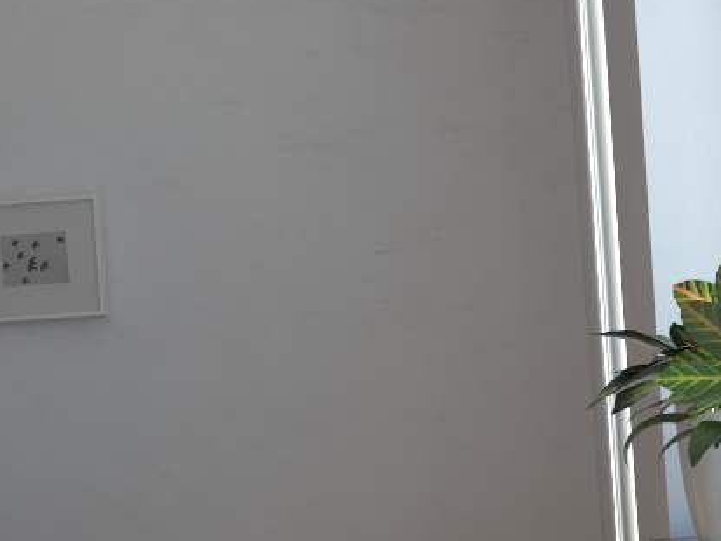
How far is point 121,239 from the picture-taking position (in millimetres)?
3623

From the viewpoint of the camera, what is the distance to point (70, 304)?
11.7 feet

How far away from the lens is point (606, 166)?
2302 millimetres

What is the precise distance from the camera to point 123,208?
3631 mm

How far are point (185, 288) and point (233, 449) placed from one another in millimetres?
383

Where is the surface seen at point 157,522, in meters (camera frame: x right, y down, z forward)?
(-0.46, 0.58, 3.54)

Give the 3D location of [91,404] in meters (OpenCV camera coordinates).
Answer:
(-0.62, 0.31, 3.59)

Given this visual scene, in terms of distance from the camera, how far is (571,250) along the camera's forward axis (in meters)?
3.49

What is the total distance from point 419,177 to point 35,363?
0.98 m

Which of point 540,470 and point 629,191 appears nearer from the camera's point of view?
point 629,191

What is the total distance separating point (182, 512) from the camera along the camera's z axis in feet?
11.6

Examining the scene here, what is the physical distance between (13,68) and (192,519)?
1.12 meters

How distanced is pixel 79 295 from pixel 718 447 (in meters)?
1.99

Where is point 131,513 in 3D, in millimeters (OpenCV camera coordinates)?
(-524, 559, 3555)

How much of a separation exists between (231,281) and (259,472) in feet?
1.44

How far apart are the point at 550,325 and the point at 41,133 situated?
1.25m

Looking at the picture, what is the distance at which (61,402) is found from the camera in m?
3.60

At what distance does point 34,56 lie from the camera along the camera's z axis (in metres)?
3.69

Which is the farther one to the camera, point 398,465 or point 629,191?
point 398,465

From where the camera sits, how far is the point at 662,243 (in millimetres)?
2378
